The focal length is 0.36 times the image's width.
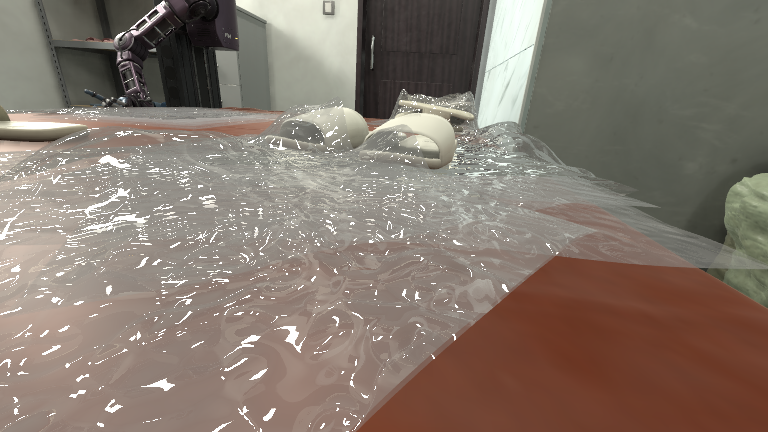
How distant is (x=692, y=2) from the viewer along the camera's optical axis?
1.037 m

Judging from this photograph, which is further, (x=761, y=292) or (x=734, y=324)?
(x=761, y=292)

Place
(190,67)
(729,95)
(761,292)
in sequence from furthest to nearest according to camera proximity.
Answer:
(190,67) > (729,95) > (761,292)

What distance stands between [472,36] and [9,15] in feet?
9.825

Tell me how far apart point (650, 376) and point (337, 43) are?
2.555 m

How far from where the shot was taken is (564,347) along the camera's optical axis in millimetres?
97

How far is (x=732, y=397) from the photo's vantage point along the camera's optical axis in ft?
0.273

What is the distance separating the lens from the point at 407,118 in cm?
34.3

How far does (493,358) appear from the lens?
91mm

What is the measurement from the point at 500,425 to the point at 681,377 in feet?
0.203

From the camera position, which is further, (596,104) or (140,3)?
(140,3)

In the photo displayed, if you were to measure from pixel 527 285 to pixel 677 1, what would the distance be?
1.524m

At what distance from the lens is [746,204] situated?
25.95 inches

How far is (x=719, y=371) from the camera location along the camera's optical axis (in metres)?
0.092

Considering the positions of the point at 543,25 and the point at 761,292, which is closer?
the point at 761,292

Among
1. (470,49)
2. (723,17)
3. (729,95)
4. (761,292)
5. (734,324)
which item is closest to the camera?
(734,324)

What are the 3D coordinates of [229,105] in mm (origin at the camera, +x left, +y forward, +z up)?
(1067, 2088, 763)

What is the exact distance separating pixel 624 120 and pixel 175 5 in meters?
1.809

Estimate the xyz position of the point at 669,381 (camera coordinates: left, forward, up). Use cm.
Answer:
(-8.2, 8.7, -4.8)

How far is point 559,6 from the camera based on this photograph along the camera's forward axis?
109.2 cm

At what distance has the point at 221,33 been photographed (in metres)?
1.337

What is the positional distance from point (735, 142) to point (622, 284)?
163.6 centimetres

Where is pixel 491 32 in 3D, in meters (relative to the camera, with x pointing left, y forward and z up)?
(-0.738, 2.075, 1.259)
